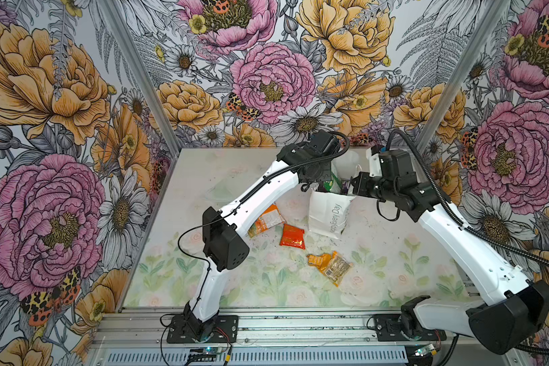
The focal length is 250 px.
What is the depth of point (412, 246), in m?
0.92
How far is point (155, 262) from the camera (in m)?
0.88
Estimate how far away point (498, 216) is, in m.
0.82
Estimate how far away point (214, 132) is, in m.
1.19
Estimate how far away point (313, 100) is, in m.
1.06
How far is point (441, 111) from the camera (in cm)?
108.4
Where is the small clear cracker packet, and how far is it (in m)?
(337, 267), 0.857 m
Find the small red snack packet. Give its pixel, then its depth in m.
(290, 236), 0.923 m
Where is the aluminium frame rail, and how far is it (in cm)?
(256, 326), 76.6 cm
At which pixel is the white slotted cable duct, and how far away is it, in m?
(433, 355), 0.715 m
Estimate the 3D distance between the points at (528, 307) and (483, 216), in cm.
58.9
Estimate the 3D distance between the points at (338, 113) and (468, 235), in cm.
76.1
